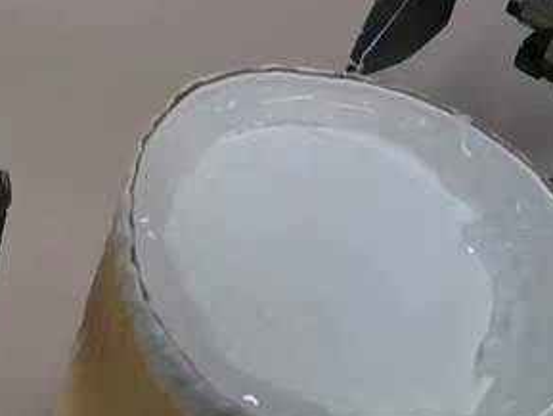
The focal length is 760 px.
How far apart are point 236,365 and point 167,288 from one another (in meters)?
0.010

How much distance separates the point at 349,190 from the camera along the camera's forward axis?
9.1 centimetres

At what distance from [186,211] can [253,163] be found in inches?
0.46

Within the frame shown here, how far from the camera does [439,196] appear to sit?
0.303 feet

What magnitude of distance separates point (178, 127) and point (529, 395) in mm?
48

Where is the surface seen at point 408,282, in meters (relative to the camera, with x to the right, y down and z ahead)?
(0.014, 0.008, 0.083)

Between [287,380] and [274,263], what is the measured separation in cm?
1.4

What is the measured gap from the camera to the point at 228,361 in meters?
0.071

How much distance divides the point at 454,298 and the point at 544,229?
0.014 metres

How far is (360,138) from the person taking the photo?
96 millimetres

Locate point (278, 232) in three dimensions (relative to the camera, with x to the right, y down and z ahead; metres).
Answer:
(0.000, 0.003, 0.084)

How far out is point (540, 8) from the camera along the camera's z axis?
0.228 meters

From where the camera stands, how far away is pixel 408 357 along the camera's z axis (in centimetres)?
7.7

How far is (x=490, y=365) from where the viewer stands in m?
0.078

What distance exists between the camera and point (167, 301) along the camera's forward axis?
7.4 centimetres

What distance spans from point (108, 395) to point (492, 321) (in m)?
0.040

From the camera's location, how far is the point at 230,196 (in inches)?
3.42

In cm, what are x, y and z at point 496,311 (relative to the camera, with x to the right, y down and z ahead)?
(2.2, 1.0, 8.1)
